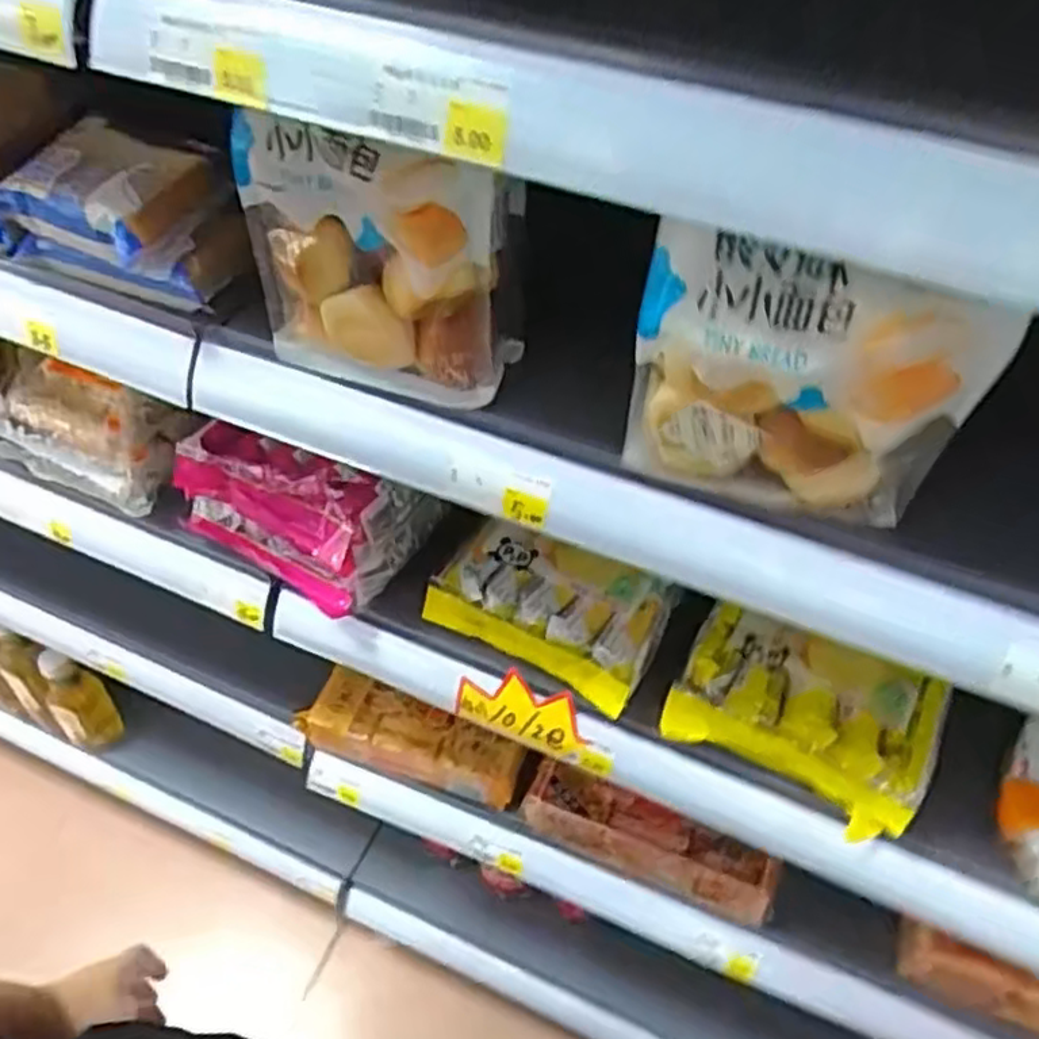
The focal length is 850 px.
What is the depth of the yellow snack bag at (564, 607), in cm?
65.7
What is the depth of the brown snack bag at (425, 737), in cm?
87.6
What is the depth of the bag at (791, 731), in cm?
60.7
